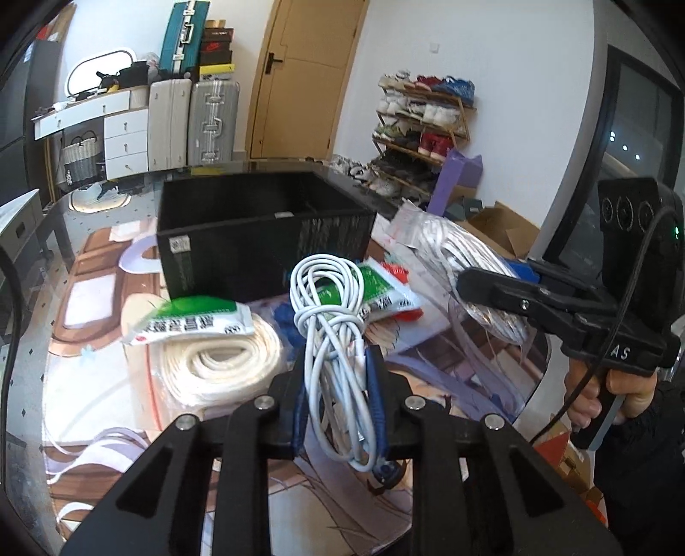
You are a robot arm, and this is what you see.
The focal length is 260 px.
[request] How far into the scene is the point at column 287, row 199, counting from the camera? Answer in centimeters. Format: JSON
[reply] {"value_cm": 28.8}
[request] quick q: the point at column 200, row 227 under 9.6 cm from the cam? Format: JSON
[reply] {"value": false}
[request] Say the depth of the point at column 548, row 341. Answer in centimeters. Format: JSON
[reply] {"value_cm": 25.1}
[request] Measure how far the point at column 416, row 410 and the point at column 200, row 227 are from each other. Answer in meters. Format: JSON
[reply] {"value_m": 0.150}
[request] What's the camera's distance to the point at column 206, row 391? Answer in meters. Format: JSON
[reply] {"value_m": 0.120}
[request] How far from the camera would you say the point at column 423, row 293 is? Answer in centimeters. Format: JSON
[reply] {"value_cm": 26.7}
